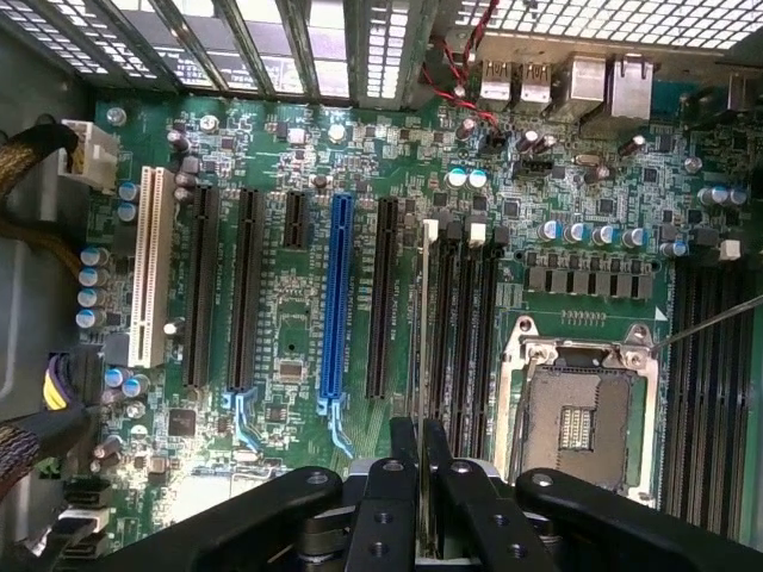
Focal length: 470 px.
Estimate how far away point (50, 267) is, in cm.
19.8
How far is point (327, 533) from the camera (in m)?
0.095
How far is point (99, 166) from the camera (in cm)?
19.6
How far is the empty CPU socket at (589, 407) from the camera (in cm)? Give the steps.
Actual size ~ 6.4 cm
Edge pixels: (520, 403), (652, 411)
Size in pixels = sqrt((652 - 520)**2 + (411 - 403)**2) = 132 px
Depth = focal length * actual size / size in pixels = 470 * 6.4 / 132 = 22.8 cm
